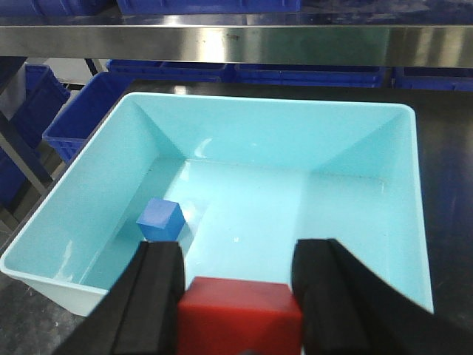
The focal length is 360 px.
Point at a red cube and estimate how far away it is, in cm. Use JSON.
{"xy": [240, 311], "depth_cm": 9.2}
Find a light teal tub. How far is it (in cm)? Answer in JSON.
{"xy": [75, 214], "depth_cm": 36.7}
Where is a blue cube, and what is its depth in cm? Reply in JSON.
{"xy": [161, 220], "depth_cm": 37.9}
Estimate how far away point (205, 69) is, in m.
1.09
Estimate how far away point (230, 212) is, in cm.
41.9
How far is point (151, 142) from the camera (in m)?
0.48
